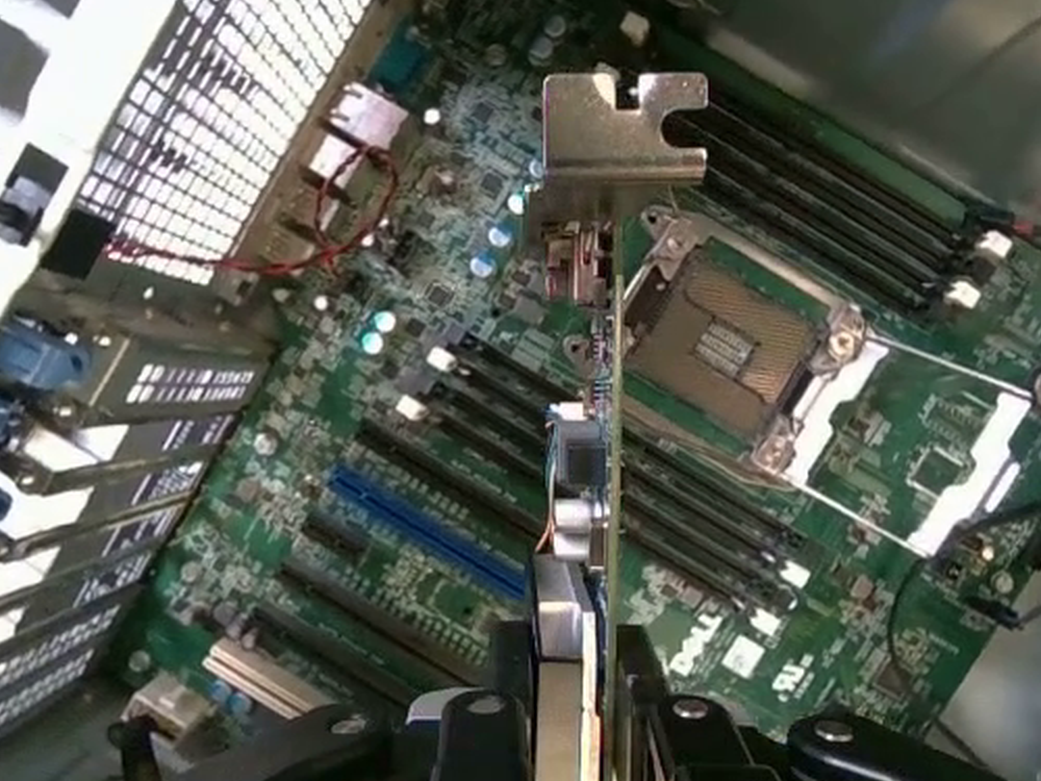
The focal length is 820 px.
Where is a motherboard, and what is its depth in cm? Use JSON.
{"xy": [357, 540], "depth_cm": 30.6}
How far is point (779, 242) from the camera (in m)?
0.30
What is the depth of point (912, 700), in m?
0.30
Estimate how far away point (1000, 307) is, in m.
0.30
